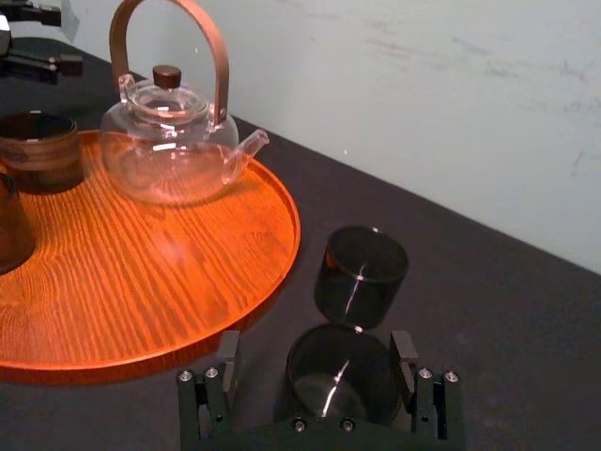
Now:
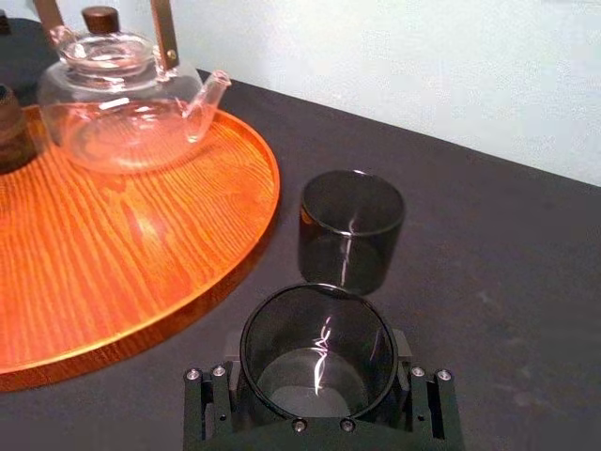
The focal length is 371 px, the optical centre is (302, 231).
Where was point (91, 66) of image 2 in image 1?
[151, 113]
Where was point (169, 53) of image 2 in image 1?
[221, 111]
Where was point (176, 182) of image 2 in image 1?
[209, 216]
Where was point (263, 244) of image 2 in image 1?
[286, 279]
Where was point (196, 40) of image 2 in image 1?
hidden
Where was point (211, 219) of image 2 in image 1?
[241, 253]
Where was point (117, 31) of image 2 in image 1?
[178, 87]
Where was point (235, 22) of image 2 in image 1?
[261, 76]
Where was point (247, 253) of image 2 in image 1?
[277, 286]
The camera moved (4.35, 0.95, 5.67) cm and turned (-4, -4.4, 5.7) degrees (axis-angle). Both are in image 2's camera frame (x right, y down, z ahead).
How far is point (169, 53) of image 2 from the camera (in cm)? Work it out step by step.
In image 1: (221, 111)
Lens distortion: small
Corrected for the turn = (221, 111) rotated by (4, 4.4, -5.7) degrees = (236, 91)
Parallax in x = 236 - 169 = 67 px
Pixels from centre = 236 - 302 = -66 px
Depth = (focal length · move right - pixels from centre · move ahead) / parallax = (371 · 4.35 - (-66) · 5.67) / 67 = (1613.85 - (-374.22)) / 67 = 1988.07 / 67 = 29.7 cm
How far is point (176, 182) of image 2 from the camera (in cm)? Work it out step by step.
In image 1: (209, 216)
Lens distortion: small
Corrected for the turn = (209, 216) rotated by (4, 4.4, -5.7) degrees = (236, 198)
Parallax in x = 236 - 176 = 60 px
Pixels from centre = 236 - 302 = -66 px
Depth = (focal length · move right - pixels from centre · move ahead) / parallax = (371 · 4.35 - (-66) · 5.67) / 60 = (1613.85 - (-374.22)) / 60 = 1988.07 / 60 = 33.1 cm
